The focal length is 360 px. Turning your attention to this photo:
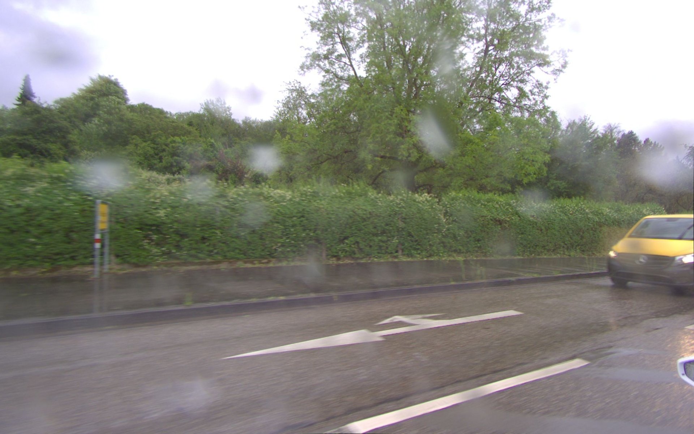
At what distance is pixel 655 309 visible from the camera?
8683mm

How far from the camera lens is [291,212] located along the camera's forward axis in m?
11.2

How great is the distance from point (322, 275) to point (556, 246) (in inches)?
440

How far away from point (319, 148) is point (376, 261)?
10252 millimetres

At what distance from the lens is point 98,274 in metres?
8.39

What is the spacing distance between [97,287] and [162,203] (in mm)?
2565

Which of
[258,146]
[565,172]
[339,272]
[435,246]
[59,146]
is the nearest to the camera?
[339,272]

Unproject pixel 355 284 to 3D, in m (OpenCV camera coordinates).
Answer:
(0.19, 2.10, 12.10)

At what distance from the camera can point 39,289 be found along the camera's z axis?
8.56 meters

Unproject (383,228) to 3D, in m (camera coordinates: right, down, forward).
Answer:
(1.19, 0.29, 12.58)

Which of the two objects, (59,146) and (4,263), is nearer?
(4,263)

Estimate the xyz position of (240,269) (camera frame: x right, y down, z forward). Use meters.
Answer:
(-3.22, 1.42, 10.55)

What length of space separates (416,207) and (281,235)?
5.22 metres

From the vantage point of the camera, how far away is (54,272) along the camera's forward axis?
849 centimetres

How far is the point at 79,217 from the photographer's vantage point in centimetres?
884

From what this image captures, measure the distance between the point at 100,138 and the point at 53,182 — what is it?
51.5 m

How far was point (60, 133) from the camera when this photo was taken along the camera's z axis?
114 ft

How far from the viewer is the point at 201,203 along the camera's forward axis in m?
10.1

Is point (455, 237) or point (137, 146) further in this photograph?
point (137, 146)

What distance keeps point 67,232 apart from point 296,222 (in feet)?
19.1

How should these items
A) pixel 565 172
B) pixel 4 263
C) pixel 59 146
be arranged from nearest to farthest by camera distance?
1. pixel 4 263
2. pixel 565 172
3. pixel 59 146

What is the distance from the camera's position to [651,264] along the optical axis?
885 cm

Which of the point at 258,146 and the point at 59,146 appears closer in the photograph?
the point at 59,146
